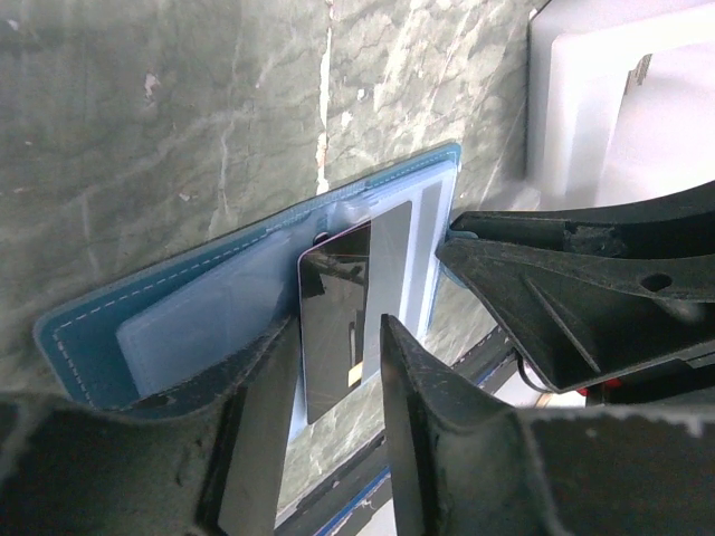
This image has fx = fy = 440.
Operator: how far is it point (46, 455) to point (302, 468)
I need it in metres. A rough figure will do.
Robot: I'd say 0.20 m.
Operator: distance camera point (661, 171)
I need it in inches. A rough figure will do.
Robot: 9 in.
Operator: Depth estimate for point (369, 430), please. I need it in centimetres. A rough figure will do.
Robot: Depth: 26 cm.
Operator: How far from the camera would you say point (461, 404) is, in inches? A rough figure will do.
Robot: It's 3 in away.
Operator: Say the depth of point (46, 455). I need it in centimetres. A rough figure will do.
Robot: About 4 cm.
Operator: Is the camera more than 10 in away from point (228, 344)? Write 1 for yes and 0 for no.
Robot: 0
